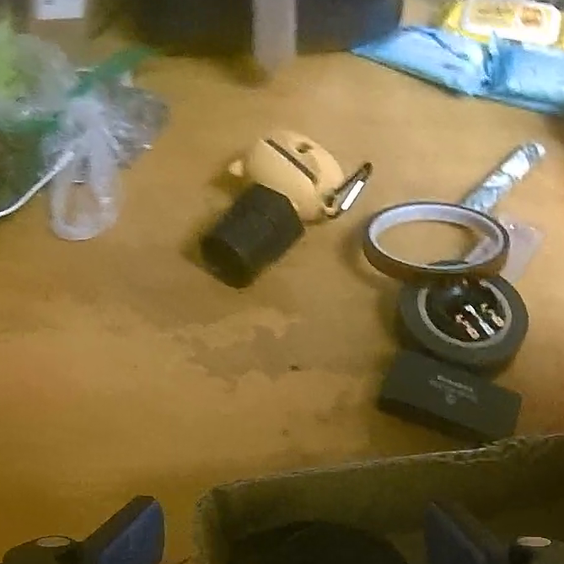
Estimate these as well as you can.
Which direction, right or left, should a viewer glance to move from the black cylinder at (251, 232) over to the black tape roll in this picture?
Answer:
right
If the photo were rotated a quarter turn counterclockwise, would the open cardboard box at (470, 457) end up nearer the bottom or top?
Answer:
top
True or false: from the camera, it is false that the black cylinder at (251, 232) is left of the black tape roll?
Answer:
false
